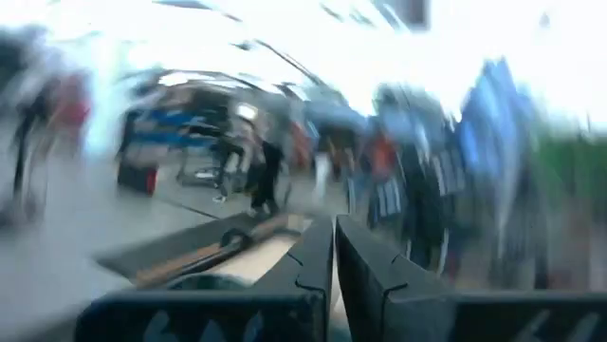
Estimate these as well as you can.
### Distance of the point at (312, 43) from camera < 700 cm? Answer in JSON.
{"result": true}

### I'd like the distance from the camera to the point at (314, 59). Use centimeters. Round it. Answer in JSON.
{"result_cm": 331}

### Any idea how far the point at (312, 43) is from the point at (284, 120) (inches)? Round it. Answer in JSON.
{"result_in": 35}

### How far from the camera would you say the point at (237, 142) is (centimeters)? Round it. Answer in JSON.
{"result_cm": 360}

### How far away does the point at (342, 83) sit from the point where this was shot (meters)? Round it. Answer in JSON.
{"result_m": 3.30}

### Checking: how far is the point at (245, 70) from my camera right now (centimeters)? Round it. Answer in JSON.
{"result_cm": 340}

